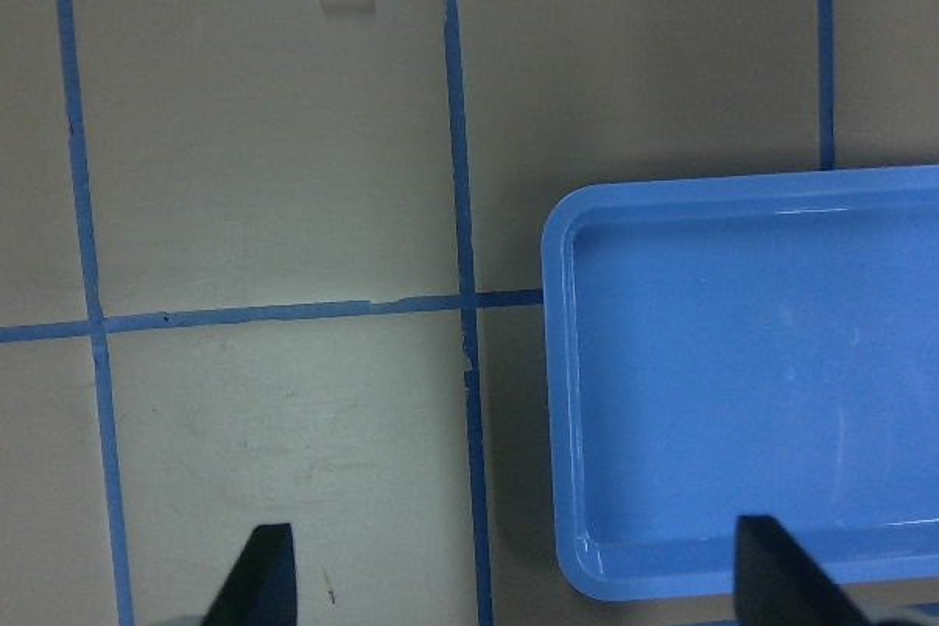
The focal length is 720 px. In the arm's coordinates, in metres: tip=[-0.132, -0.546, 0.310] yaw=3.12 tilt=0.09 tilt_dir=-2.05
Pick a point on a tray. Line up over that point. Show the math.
Tray: pixel (748, 327)
Going straight down, the gripper lands at: (457, 348)
Error right in the image ≈ 0.192 m
Error up in the image ≈ 0.008 m
Image right, in the arm's axes = (cos(yaw), sin(yaw)) = (cos(3.12), sin(3.12)) = (-1.000, 0.022)
Image up, in the arm's axes = (-sin(yaw), cos(yaw)) = (-0.022, -1.000)
Move = error right * image right + error up * image up = 0.192 * (-1.000, 0.022) + 0.008 * (-0.022, -1.000) = (-0.192, -0.004) m
New position = tip + move = (-0.132, -0.546) + (-0.192, -0.004) = (-0.324, -0.550) m
Distance to move = sqrt((-0.192)^2 + (-0.004)^2) = 0.192 m
Already lined up (within 0.02 m)? 0.192 >= 0.02, so no
